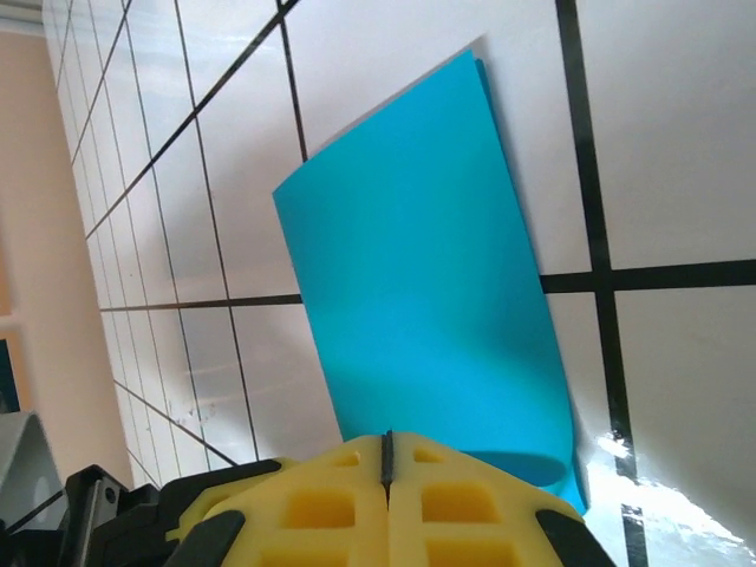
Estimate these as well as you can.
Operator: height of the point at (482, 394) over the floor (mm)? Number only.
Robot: 0
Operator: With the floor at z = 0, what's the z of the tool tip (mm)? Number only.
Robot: 35
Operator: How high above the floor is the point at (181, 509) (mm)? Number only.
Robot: 58
